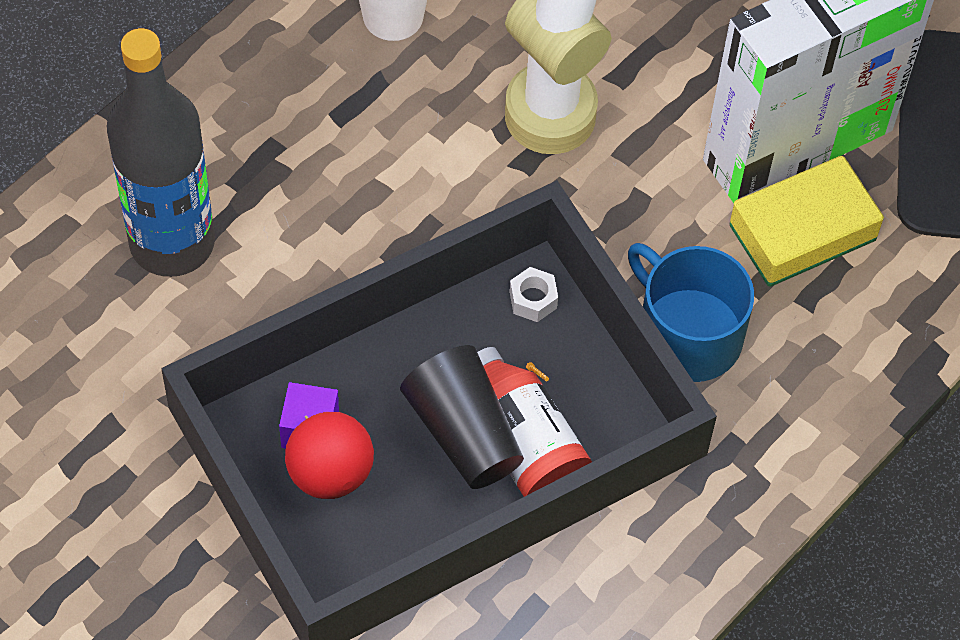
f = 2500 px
The distance of the nut at (x=537, y=282) from the cup at (x=464, y=415) is about 0.21 m.
The distance from the camera to the box at (x=808, y=85) is 2.12 m.
The spot at (x=645, y=472) sits 2.08 m from the camera.
